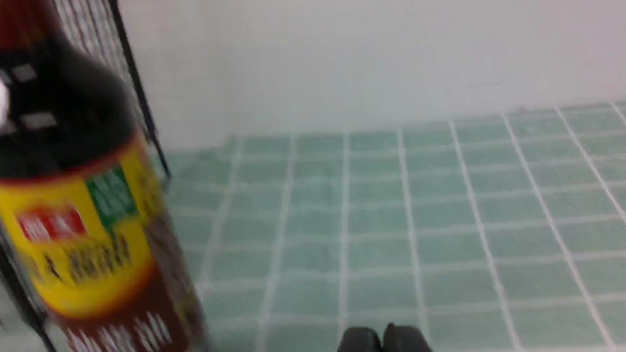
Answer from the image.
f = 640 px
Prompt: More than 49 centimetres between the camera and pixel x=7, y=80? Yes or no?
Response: no

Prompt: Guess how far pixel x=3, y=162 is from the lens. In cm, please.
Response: 22.0 centimetres

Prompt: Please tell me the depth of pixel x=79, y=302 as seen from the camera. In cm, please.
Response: 24.9 centimetres

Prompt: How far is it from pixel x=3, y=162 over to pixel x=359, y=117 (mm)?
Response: 386 millimetres

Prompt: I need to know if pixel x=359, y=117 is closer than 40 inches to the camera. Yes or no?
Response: yes

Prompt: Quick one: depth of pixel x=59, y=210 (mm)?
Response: 229 millimetres

